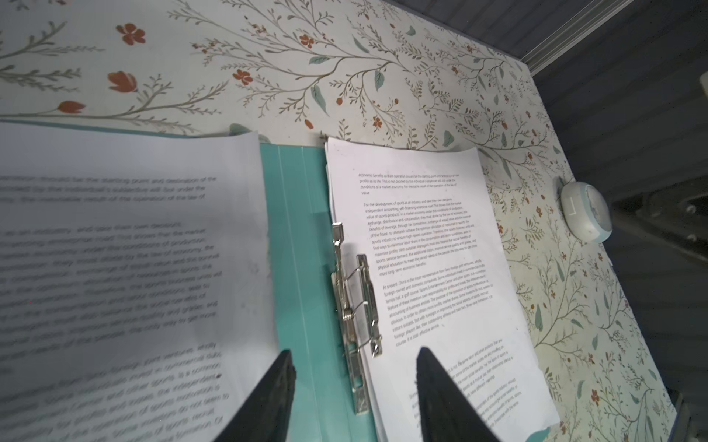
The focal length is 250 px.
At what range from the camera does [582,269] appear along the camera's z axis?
423mm

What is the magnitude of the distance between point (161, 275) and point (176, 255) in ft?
0.042

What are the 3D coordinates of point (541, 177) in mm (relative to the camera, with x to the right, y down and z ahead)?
(338, -74, 447)

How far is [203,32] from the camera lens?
0.676 feet

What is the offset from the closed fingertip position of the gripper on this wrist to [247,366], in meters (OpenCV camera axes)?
(-0.064, 0.032, 0.056)

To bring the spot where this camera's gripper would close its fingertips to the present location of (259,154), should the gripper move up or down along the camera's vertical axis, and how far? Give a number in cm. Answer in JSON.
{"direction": "up", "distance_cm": 9.4}

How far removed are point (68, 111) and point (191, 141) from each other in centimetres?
6.4

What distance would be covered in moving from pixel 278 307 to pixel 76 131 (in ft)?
0.513

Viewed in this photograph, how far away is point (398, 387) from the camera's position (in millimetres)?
196

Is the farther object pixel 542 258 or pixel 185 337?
pixel 542 258

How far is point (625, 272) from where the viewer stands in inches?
20.64

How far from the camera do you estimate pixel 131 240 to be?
14.5 cm

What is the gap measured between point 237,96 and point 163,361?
0.183 m

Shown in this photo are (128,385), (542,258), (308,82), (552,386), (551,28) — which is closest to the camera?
(128,385)

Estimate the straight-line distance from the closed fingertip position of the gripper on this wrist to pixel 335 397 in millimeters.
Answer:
106

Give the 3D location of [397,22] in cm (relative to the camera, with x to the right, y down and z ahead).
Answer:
(6.3, -26.8, 35.8)

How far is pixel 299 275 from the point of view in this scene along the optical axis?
18.8 centimetres

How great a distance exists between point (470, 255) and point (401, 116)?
17.4cm

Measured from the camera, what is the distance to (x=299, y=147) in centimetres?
21.8

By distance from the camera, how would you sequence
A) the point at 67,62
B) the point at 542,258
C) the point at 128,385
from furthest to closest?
the point at 542,258
the point at 67,62
the point at 128,385

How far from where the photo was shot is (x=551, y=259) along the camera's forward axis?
1.257ft

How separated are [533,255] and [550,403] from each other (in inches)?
6.86

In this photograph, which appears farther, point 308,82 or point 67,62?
point 308,82

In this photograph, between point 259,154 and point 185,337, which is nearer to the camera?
point 185,337

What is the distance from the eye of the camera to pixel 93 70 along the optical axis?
0.161 metres

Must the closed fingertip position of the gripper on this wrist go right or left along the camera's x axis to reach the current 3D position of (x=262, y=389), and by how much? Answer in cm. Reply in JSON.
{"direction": "left", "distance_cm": 2.6}

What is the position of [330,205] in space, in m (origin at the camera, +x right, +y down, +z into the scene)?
(-0.020, -0.012, 0.214)
